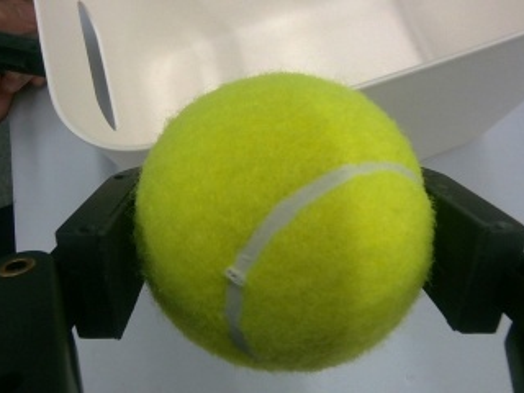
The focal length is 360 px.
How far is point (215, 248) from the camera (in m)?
0.066
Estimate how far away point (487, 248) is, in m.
0.072
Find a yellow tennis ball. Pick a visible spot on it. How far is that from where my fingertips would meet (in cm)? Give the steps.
Where the fingertips would meet: pixel (276, 217), depth ≈ 11.2 cm
Yellow tennis ball: pixel (284, 210), depth ≈ 6.3 cm
Forward = object depth − fingertip depth = 6.3 − 11.2 = -4.9 cm
Right of the fingertips ≈ -0.2 cm
Down from the fingertips ≈ -0.4 cm
Distance = √(forward² + right² + down²) = √((-4.9)² + (-0.2)² + (-0.4)²) = 4.9 cm
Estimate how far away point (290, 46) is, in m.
0.309
